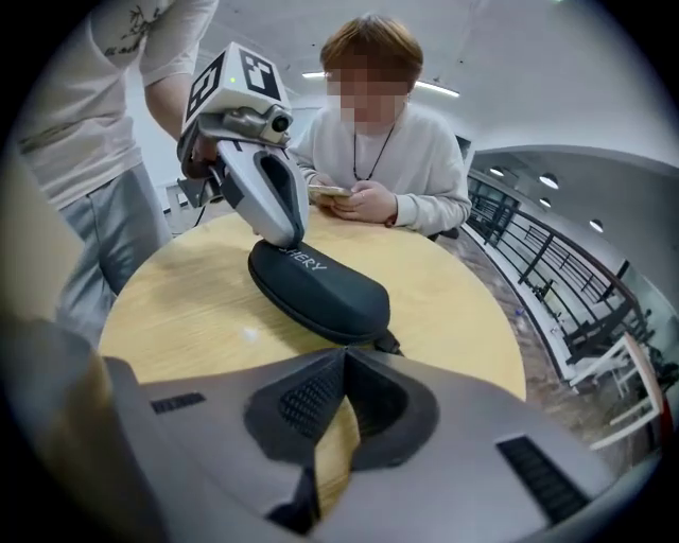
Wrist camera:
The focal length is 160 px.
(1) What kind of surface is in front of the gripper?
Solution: It's a round, light wood-coloured tabletop.
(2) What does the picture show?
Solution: A fisheye view shows grippers around a black zip-up case on a round table, with one person standing and another seated holding a phone.
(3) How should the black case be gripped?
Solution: Grip it gently across its narrower side so the shell isn't crushed.
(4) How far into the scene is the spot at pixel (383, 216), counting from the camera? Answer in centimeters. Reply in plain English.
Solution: The camera is 38.4 cm from the spot at pixel (383, 216).
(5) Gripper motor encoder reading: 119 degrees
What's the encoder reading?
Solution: 119 degrees
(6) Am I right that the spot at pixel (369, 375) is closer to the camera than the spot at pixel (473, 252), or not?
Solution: Yes
